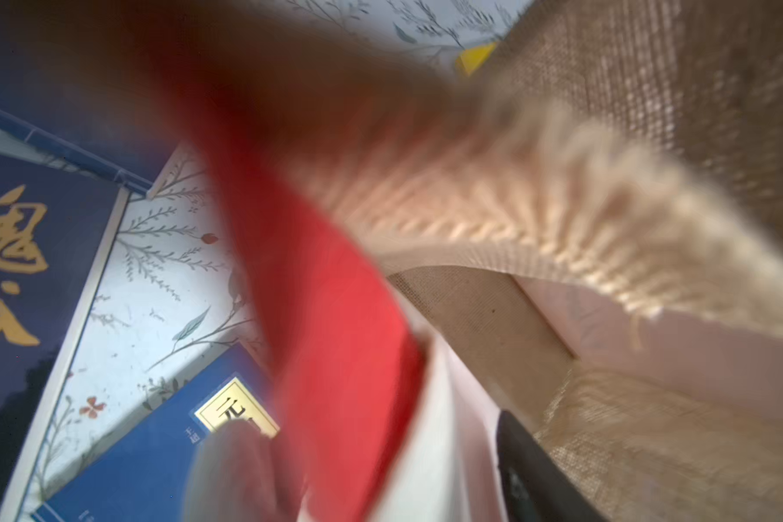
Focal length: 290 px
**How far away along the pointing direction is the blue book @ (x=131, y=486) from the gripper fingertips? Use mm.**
36 mm

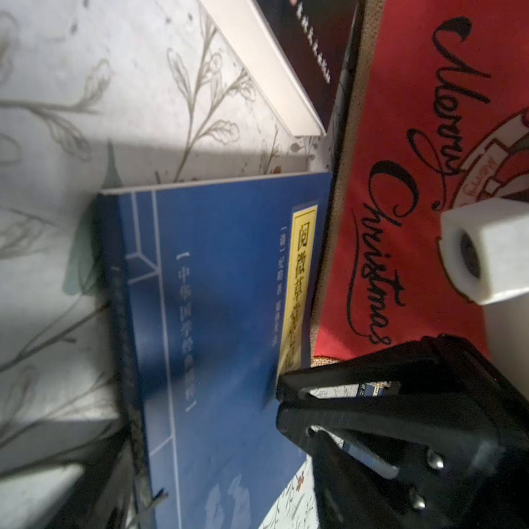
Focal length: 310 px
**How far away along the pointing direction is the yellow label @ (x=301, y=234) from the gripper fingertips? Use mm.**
80 mm

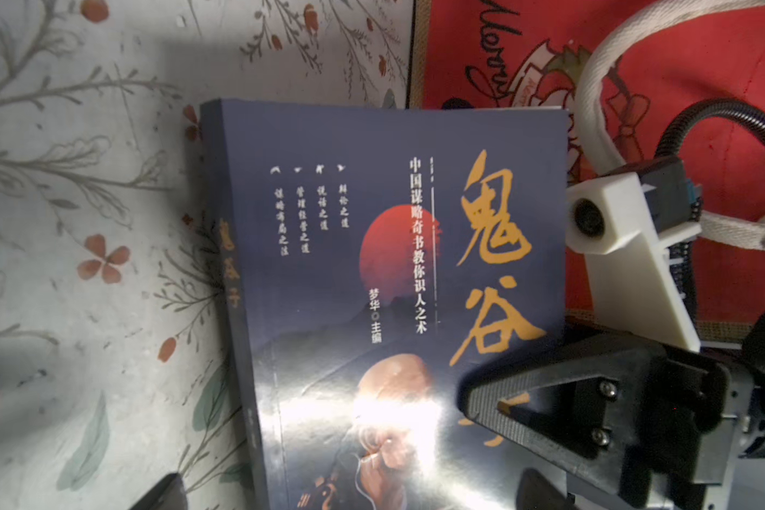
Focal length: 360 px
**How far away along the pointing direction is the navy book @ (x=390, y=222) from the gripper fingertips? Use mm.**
71 mm

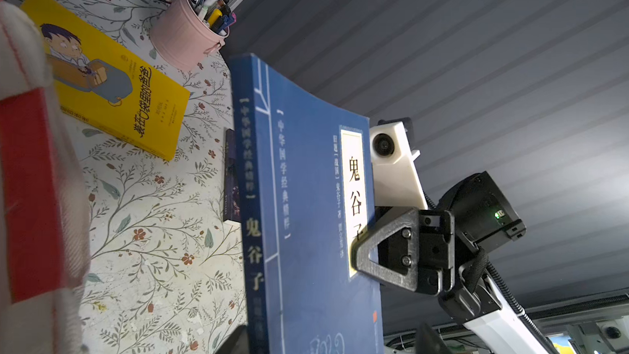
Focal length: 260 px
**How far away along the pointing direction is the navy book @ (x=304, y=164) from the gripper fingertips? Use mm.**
50 mm

